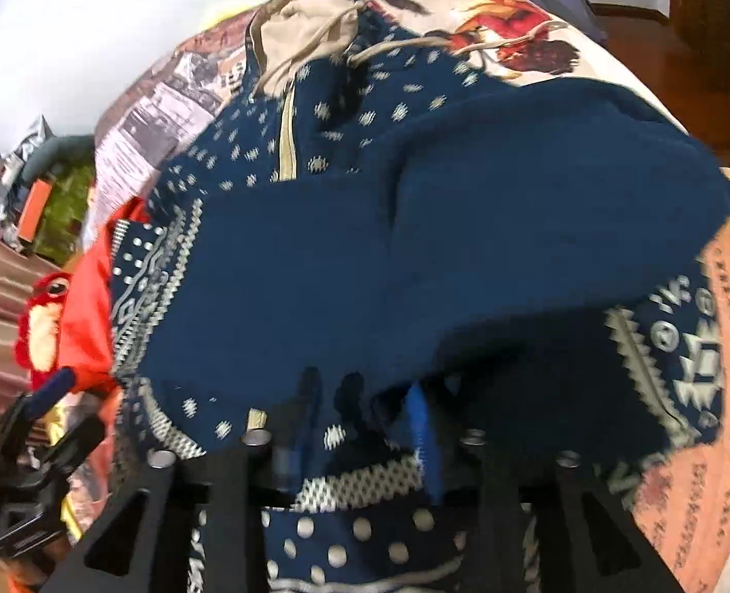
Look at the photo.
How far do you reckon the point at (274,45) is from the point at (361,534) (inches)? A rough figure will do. 16
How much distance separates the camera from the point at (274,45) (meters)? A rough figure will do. 0.24
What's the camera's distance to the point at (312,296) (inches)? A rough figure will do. 6
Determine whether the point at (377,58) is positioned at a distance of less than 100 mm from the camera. No
